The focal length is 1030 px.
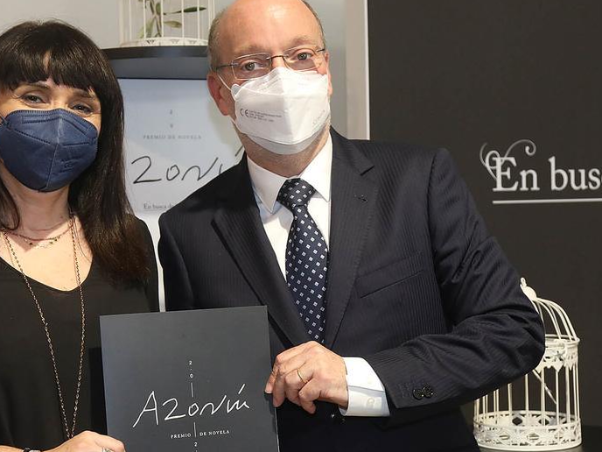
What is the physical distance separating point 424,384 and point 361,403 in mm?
113

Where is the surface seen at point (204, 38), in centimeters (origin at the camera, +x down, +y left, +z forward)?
(-64, 33, 349)

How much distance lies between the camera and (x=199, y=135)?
3.43m

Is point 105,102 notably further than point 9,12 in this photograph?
No

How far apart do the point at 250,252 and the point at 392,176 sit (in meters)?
0.31

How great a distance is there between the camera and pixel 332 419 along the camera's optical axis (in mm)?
1842

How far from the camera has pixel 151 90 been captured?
3342mm

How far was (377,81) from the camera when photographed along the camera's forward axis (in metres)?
3.21

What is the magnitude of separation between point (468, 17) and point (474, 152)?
423 millimetres

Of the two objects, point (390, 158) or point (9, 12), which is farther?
point (9, 12)

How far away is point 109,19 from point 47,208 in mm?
1845

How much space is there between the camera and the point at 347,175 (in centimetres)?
197

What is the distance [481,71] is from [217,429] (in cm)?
183

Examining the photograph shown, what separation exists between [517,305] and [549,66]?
4.97 ft

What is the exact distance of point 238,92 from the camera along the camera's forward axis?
199cm

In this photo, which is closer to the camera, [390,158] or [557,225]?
[390,158]

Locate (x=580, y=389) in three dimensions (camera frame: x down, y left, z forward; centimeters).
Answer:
(52, -90, 329)

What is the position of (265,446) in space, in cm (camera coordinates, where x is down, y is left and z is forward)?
(38, 6, 176)

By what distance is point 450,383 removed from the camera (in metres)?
1.78

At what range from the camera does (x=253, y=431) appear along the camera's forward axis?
1.76 metres

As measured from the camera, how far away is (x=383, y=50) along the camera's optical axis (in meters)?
3.21
